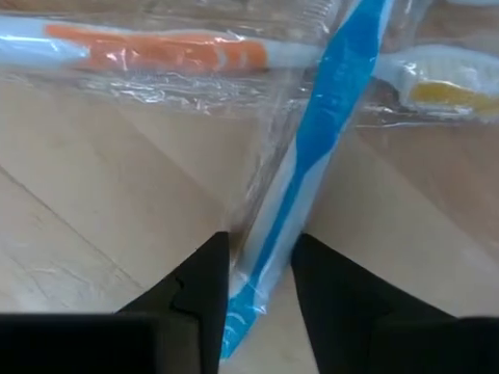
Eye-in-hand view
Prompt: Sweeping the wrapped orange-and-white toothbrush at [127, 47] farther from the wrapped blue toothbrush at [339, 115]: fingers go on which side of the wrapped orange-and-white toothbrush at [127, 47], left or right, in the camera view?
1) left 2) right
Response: 2) right

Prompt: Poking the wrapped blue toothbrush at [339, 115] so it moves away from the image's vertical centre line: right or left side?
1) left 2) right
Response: 1) left

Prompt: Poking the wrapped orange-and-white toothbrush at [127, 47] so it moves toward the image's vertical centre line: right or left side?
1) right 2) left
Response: 2) left

